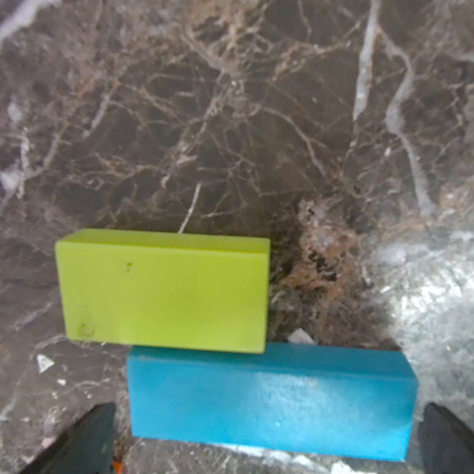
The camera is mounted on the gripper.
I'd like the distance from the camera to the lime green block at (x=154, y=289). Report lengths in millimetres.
Approximately 96 millimetres.
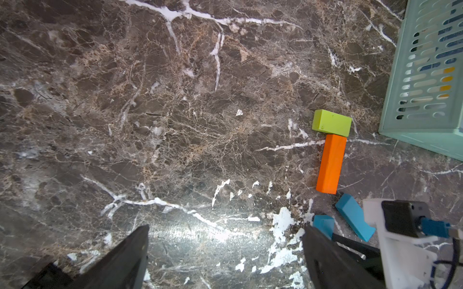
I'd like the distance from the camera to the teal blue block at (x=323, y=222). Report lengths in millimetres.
Approximately 262 millimetres.
